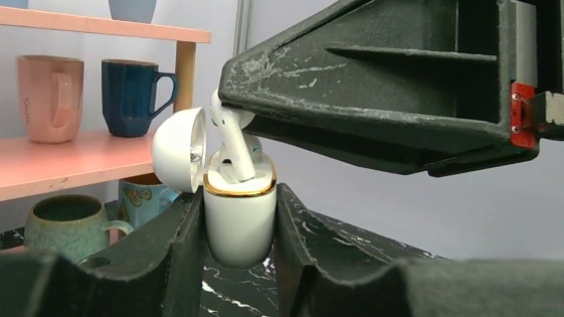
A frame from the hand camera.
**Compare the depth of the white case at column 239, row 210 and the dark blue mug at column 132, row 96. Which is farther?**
the dark blue mug

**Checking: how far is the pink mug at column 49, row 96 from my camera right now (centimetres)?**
48.8 centimetres

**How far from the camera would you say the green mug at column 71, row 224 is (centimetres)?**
48.5 centimetres

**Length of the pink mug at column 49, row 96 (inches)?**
4.5 inches

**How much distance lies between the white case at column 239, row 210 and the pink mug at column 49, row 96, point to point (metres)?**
0.454 metres

